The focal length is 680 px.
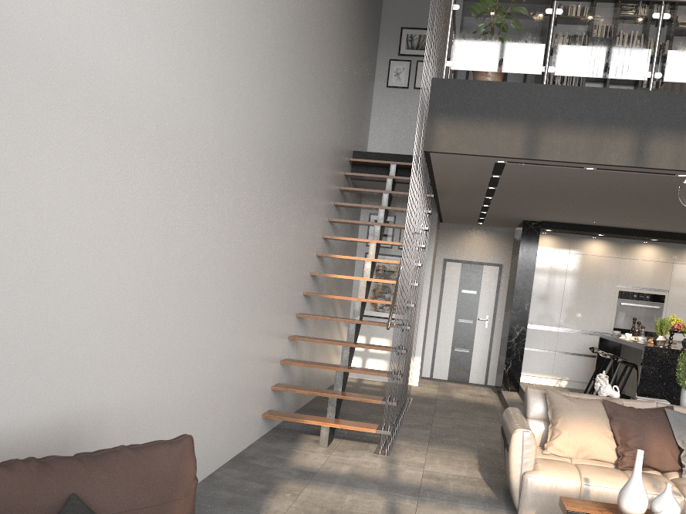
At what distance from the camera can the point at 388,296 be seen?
10.4 metres

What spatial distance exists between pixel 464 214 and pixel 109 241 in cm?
752

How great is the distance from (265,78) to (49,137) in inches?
111

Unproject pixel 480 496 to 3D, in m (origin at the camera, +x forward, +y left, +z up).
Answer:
(4.84, -1.03, -1.78)

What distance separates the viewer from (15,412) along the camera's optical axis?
8.27 ft

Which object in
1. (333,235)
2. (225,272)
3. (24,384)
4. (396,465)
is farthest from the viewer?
(333,235)

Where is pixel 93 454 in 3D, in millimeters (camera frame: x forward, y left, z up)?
(2101, 799, -629)

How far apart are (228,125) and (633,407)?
3.60 meters

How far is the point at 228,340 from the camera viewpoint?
4.91 m

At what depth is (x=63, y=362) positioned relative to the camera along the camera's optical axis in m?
2.83

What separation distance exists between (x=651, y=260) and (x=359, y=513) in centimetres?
745

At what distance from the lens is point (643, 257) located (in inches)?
394

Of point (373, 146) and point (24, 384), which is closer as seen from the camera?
point (24, 384)

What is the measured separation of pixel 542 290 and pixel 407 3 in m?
4.72

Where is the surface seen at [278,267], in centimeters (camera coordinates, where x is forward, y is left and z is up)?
(612, 58, -10)

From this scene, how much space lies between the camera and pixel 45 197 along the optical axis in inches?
105

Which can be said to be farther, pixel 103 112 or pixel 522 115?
pixel 522 115

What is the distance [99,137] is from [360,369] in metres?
3.93

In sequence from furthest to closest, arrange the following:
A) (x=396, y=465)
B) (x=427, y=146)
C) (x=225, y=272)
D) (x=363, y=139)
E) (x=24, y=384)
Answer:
(x=363, y=139) > (x=427, y=146) > (x=396, y=465) > (x=225, y=272) > (x=24, y=384)

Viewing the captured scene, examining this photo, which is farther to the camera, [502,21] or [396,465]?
[502,21]

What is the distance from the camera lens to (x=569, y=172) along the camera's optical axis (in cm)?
609

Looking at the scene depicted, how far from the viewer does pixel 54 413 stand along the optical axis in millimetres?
2776

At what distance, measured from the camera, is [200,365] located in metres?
4.38
